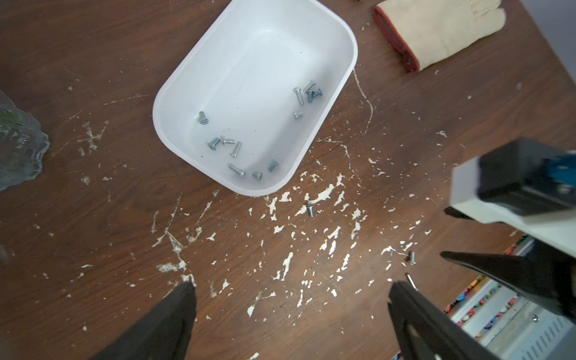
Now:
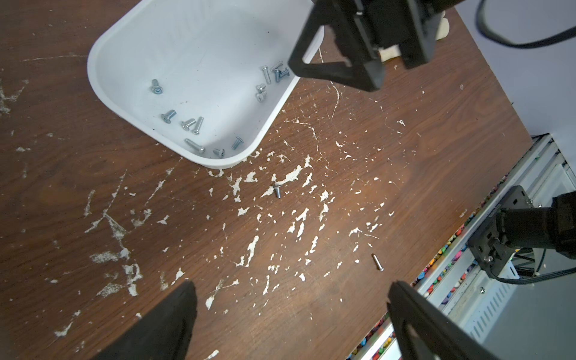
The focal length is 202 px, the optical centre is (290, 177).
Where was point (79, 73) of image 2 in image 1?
[143, 110]
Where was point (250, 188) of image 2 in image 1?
[285, 207]
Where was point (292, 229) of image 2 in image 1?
[324, 247]
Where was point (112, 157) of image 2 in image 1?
[170, 182]
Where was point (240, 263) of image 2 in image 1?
[277, 277]
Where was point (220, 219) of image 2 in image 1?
[259, 236]
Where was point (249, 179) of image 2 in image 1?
[284, 199]
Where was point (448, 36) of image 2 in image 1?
[504, 27]
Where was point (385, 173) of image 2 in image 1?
[422, 189]
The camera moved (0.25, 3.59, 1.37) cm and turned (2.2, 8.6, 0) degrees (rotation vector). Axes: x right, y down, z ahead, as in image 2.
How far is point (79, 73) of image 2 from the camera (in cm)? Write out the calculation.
In image 1: (143, 110)
Lens distortion: small
Corrected for the turn = (143, 110) rotated by (-2.2, -8.6, 0) degrees = (93, 110)
Parallax in y = 110 − 73 = 37 px
Pixels from centre = 110 − 177 = -67 px
Depth = (focal length × move down − pixels from centre × move ahead) ÷ parallax = (202 × 3.59 − (-67) × 1.37) ÷ 37 = (725.18 − (-91.79)) ÷ 37 = 816.97 ÷ 37 = 22.1 cm
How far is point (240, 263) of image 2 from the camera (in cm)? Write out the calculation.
In image 1: (277, 277)
Lens distortion: small, but non-square pixels can throw off triangulation
Depth by eye ≈ 23.7 cm
